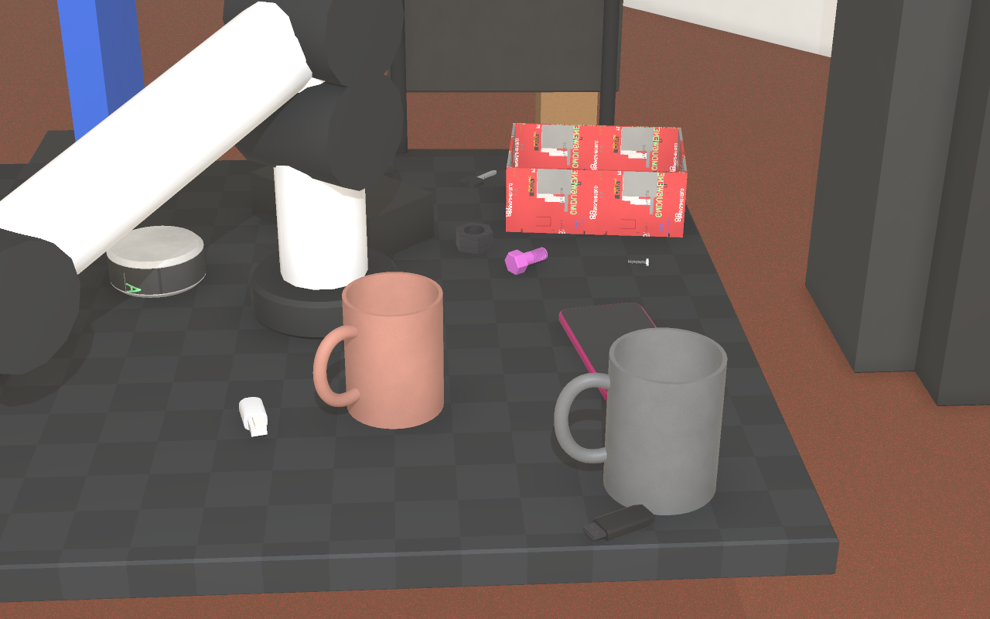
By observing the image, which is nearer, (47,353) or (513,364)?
(47,353)

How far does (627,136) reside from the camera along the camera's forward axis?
1507 mm

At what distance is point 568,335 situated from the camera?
4.060 ft

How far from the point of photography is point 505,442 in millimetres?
1093

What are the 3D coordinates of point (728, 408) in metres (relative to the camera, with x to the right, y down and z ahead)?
(0.180, 0.076, 1.138)

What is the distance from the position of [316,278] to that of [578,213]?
11.84 inches

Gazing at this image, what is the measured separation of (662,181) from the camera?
1.40 metres

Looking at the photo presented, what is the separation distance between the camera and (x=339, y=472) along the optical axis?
1.06 m

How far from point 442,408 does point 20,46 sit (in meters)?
4.10

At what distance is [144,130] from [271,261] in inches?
9.45

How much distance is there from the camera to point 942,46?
2.64 metres

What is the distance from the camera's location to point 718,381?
981mm

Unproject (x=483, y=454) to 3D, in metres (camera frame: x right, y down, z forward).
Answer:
(-0.009, 0.106, 1.078)

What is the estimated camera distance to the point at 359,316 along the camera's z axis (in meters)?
1.07

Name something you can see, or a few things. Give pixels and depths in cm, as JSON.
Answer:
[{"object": "bolt", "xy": [523, 260], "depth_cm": 134.1}, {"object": "can", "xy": [157, 261], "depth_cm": 128.5}]

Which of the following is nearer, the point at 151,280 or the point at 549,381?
the point at 549,381

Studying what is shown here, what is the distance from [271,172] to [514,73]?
4.229 feet

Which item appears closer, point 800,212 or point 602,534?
point 602,534
